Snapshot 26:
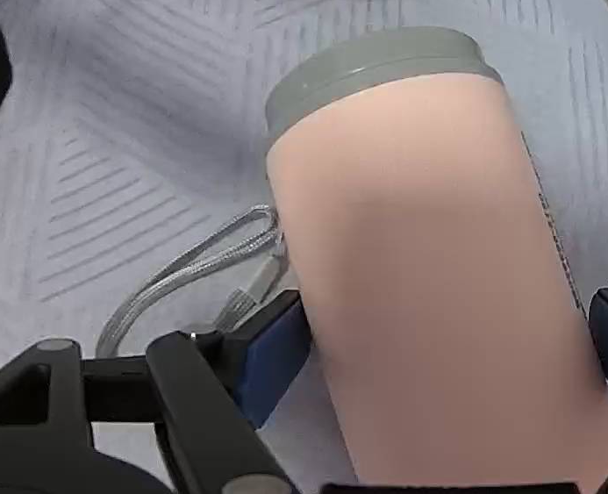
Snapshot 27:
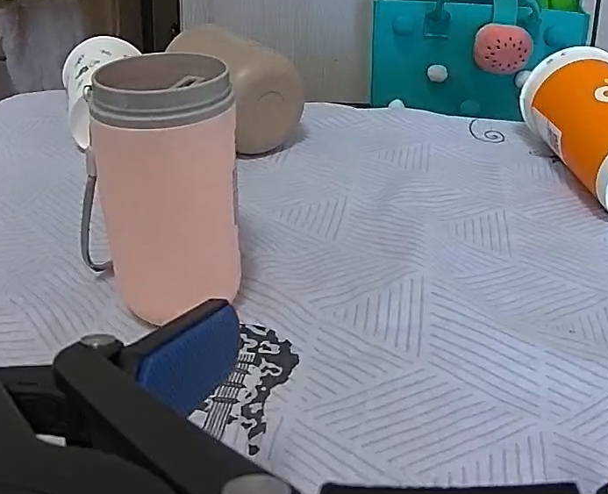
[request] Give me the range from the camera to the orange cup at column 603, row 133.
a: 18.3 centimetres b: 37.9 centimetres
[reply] b
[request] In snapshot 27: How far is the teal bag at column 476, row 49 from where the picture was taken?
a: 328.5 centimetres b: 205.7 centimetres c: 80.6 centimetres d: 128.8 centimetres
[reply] c
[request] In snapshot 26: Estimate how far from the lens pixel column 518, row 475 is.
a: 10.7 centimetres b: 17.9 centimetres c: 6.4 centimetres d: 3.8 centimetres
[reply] a
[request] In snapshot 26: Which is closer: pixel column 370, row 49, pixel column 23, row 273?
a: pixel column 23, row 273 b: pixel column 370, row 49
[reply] b
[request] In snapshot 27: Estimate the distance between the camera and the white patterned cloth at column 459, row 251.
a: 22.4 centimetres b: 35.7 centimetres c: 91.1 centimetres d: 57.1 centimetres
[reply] b
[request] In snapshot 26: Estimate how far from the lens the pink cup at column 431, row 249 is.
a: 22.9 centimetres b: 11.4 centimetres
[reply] b
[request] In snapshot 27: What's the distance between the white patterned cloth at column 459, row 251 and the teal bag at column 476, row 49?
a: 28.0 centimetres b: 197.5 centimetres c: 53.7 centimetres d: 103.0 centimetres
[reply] c
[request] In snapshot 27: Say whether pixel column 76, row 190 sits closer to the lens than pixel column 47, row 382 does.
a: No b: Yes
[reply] a
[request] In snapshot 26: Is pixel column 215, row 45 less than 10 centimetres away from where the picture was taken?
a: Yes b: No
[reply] b
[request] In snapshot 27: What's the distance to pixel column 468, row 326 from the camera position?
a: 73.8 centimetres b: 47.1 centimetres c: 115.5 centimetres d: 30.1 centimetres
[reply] d
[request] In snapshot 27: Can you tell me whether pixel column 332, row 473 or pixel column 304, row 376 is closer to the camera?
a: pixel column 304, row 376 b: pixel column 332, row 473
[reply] b
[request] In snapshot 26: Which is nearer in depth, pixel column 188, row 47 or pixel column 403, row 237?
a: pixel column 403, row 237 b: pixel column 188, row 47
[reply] a
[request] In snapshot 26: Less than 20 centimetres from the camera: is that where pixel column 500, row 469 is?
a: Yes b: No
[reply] a
